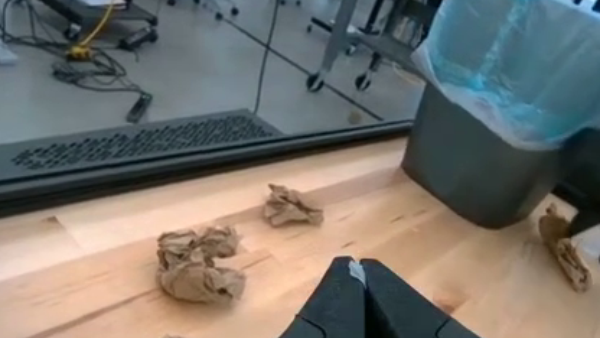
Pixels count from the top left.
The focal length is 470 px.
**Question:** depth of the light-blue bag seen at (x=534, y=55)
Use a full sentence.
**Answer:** In this image, the depth of the light-blue bag seen at (x=534, y=55) is roughly 360 millimetres.

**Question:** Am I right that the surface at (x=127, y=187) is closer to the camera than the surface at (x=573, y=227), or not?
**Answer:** yes

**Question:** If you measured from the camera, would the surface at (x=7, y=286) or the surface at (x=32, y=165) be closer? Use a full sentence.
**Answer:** Looking at the surface at (x=7, y=286) and the surface at (x=32, y=165), the camera sits closer to the surface at (x=7, y=286).

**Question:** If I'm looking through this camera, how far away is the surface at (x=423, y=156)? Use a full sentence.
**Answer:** The camera sees the surface at (x=423, y=156) at a depth of 545 millimetres.

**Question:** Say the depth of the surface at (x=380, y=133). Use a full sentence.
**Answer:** Seen from the camera, the surface at (x=380, y=133) lies at a depth of 646 millimetres.

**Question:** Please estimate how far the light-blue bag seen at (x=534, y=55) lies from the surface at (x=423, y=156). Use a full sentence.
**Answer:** The light-blue bag seen at (x=534, y=55) and the surface at (x=423, y=156) are 203 millimetres apart.

